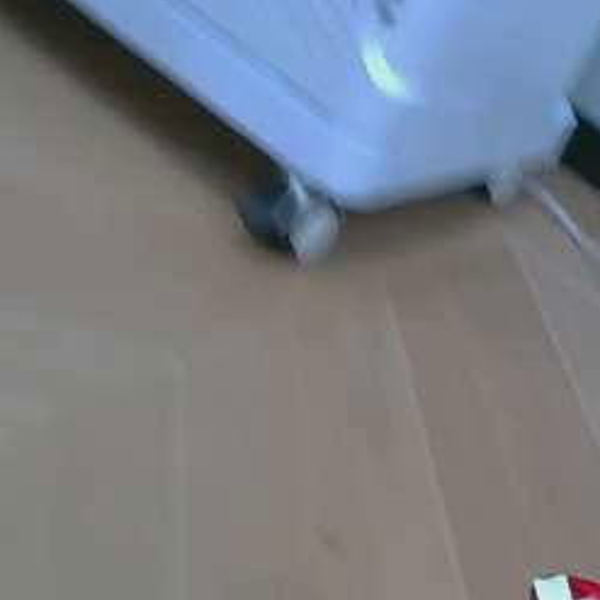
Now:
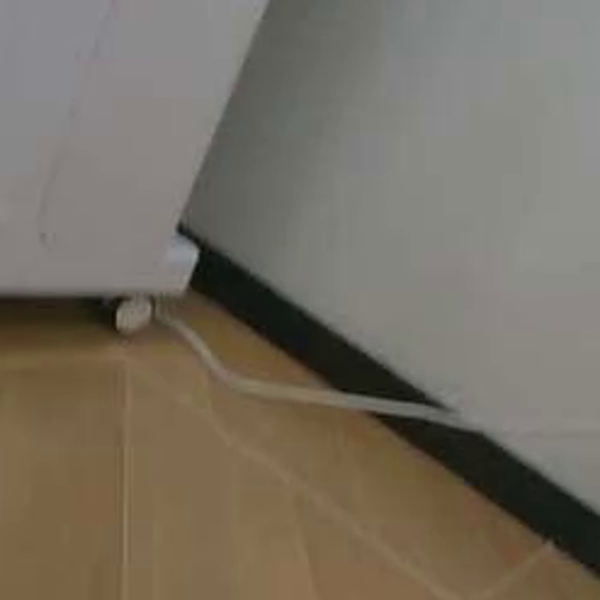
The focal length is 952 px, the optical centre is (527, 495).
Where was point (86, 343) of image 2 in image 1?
[476, 224]
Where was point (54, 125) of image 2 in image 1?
[521, 1]
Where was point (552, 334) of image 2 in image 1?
out of view
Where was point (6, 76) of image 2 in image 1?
out of view
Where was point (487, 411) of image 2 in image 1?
out of view
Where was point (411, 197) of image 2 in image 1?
out of view
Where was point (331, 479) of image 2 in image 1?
out of view
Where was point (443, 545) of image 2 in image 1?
out of view
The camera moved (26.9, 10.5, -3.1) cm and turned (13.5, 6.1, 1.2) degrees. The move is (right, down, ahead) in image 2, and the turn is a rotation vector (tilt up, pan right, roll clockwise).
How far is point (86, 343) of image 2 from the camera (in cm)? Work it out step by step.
In image 1: (476, 224)
Lens distortion: small
Without the rotation = (476, 224) rotated by (-13.5, -6.1, -1.2) degrees = (374, 456)
Shift in x = 374 - 86 = 288 px
Pixels from centre = 374 - 527 = -153 px
Depth = (focal length * move right - pixels from centre * move ahead) / shift = (952 * 26.9 - (-153) * (-3.1)) / 288 = (25608.8 - 474.3) / 288 = 25134.5 / 288 = 87.3 cm
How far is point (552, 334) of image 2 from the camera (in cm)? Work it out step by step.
In image 1: out of view, so can't triangulate
Depth by eye: about 97.8 cm
